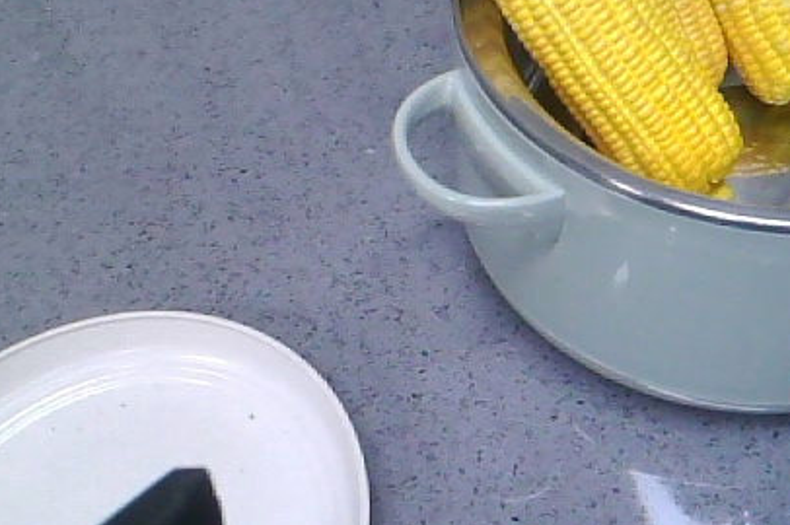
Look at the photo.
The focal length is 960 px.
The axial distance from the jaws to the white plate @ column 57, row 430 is 246 mm.
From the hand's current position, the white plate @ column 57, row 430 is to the left.
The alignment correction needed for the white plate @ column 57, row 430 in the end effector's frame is 184 mm left and 132 mm down.
